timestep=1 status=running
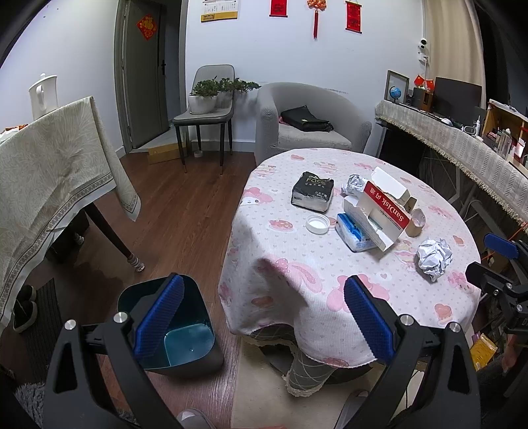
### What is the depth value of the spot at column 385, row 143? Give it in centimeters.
133.7

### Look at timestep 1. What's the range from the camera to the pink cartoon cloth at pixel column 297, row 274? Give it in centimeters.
19.9

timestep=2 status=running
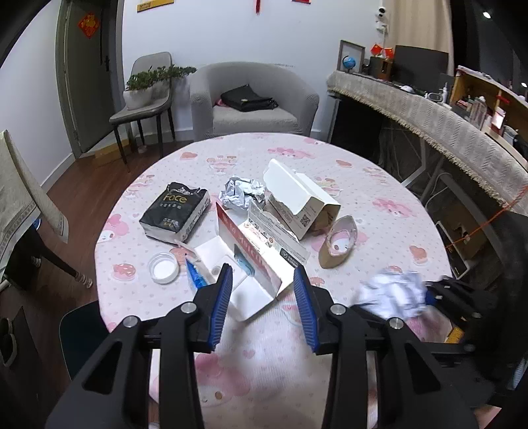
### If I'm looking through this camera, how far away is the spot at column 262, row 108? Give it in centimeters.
111.6

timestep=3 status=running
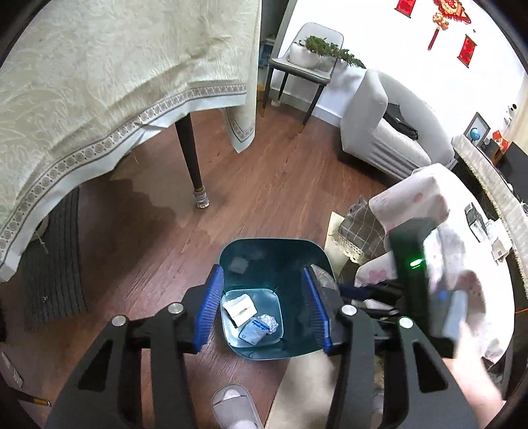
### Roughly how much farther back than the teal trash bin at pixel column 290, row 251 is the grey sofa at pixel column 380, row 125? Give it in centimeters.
46.9

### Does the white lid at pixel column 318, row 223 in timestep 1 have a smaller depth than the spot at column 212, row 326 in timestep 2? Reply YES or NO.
NO.

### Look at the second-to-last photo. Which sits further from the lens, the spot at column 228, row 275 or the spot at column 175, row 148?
spot at column 175, row 148

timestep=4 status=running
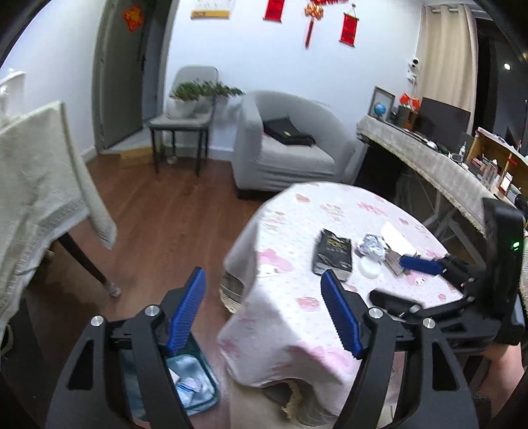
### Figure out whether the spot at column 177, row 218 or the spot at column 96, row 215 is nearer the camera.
spot at column 96, row 215

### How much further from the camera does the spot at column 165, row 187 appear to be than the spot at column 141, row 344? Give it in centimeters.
120.5

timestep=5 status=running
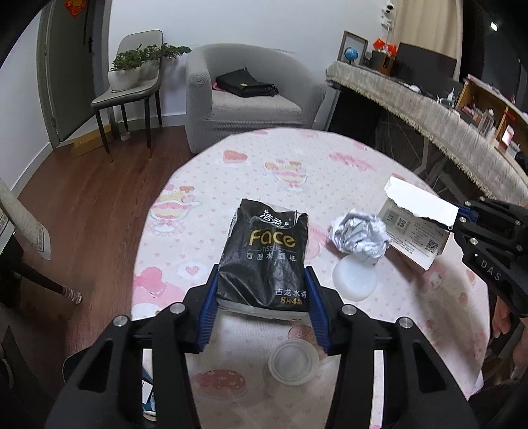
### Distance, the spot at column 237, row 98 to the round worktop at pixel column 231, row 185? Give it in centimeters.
93.2

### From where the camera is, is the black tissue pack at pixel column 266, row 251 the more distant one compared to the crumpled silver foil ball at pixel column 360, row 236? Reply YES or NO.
NO.

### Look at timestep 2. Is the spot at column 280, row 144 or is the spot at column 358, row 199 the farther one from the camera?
spot at column 280, row 144

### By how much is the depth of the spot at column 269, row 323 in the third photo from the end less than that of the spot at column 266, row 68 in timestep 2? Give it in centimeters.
64.7

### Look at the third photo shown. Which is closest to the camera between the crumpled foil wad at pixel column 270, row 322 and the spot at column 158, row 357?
spot at column 158, row 357

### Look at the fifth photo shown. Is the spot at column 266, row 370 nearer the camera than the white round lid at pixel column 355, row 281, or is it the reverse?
spot at column 266, row 370

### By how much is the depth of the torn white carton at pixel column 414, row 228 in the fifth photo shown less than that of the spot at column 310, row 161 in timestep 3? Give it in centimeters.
94.9

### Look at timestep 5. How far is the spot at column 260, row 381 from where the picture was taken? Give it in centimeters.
9.4

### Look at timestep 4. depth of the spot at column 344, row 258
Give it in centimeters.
25.6

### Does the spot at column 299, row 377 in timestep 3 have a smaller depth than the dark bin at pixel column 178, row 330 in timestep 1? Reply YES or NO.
YES.

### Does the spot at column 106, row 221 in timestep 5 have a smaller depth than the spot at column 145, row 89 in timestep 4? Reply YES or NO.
YES.

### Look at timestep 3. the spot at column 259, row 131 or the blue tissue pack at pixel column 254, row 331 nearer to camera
blue tissue pack at pixel column 254, row 331

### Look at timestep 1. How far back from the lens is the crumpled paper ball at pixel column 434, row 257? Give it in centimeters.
17.7

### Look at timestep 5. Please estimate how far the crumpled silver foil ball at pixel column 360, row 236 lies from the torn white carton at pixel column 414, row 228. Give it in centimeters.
6.7

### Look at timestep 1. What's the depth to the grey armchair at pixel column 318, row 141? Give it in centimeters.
110.0

